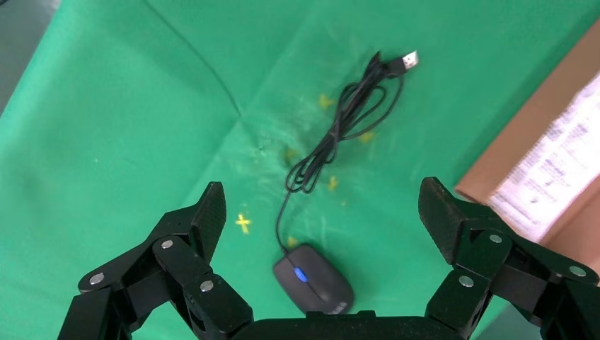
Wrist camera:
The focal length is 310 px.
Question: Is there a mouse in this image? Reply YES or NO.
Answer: YES.

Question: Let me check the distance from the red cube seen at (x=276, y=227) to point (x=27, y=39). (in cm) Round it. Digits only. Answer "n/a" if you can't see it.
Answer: n/a

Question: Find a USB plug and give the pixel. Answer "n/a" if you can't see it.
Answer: (x=408, y=59)

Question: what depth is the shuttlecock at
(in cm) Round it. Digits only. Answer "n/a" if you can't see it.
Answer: n/a

